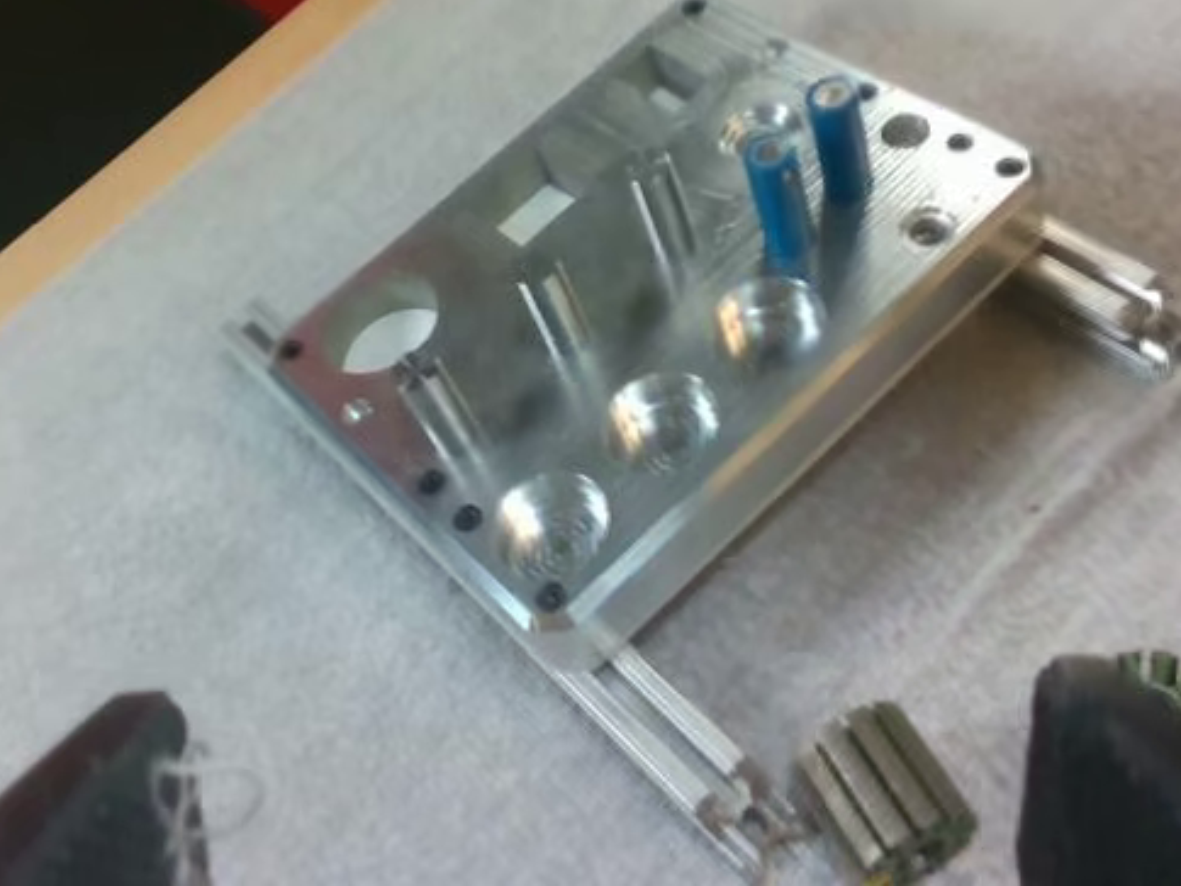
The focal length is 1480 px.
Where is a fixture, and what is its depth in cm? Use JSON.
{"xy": [466, 327], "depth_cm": 55.5}
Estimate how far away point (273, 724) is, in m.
0.544
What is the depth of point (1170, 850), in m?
0.082
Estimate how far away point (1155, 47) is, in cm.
61.3
